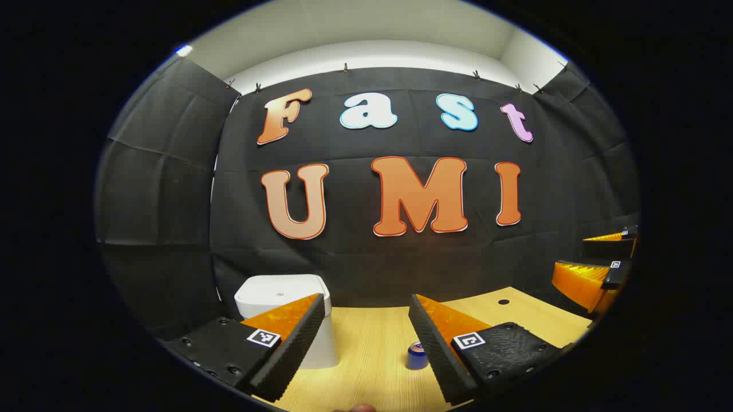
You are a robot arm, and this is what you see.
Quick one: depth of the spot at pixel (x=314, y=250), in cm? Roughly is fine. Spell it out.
seventy-five centimetres
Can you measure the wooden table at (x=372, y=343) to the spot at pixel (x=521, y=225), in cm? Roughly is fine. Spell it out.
ninety-one centimetres
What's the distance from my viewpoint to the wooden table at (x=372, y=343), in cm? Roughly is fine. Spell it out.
fifty centimetres
